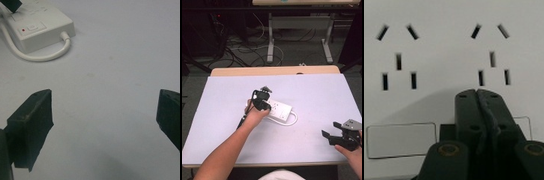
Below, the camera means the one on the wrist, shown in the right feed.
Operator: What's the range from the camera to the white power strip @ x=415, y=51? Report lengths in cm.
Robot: 11.7 cm
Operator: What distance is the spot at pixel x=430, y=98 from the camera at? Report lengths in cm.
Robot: 11.2 cm
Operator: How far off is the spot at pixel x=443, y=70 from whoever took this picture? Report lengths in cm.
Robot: 11.6 cm
